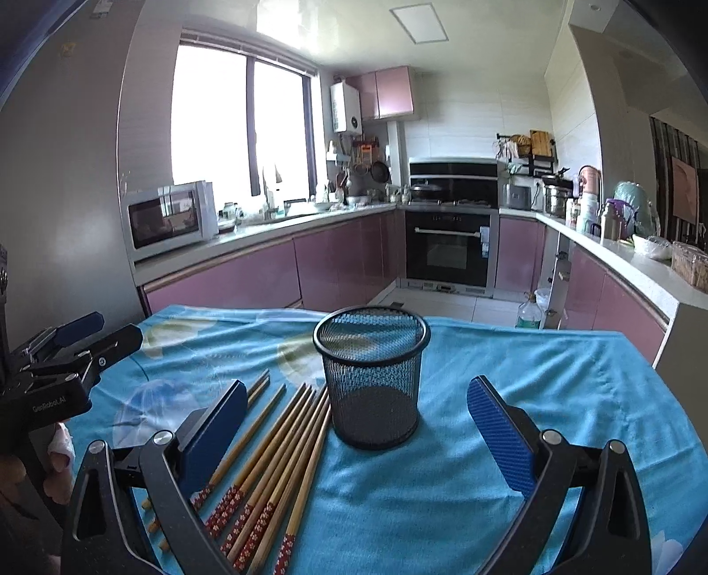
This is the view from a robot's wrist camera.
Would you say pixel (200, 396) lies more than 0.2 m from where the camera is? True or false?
true
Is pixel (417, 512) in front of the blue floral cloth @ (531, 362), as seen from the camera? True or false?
true
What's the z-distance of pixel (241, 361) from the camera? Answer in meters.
0.341 m
